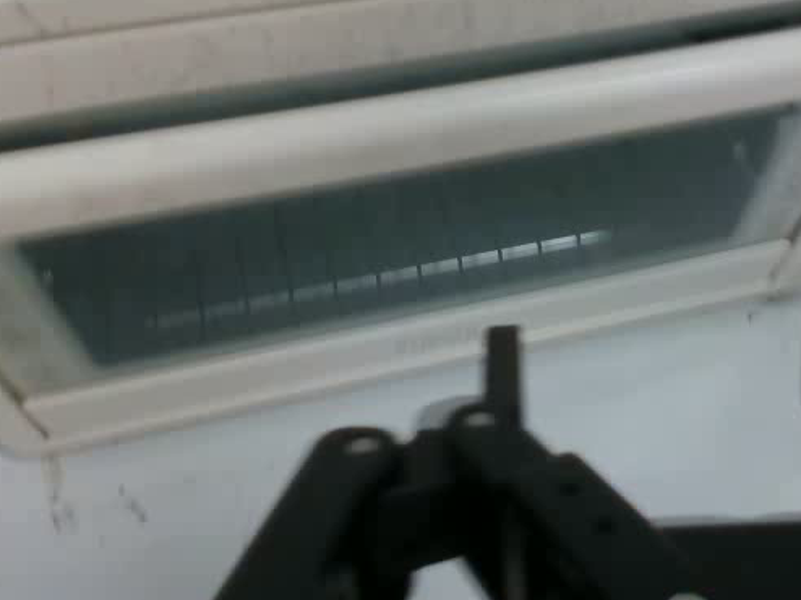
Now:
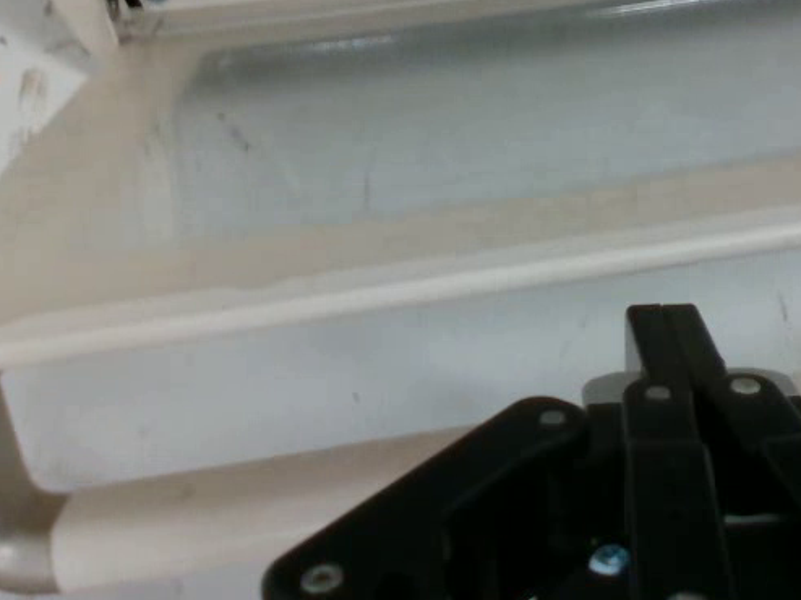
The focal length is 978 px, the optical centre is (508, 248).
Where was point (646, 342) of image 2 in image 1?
on the gripper
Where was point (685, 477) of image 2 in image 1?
on the gripper
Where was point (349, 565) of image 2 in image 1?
on the gripper
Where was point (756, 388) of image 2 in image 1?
on the gripper
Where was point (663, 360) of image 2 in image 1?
on the gripper
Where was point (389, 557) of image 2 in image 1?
on the gripper
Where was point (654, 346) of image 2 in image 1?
on the gripper
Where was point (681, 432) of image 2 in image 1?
on the gripper
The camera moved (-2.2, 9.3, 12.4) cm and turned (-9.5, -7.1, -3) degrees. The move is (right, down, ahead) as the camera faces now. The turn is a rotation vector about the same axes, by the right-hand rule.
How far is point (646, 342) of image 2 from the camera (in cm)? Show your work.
In image 1: it moves with the camera, so can't triangulate
Estimated depth ≈ 17.5 cm
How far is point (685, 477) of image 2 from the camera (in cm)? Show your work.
In image 1: it moves with the camera, so can't triangulate
Estimated depth ≈ 11.9 cm
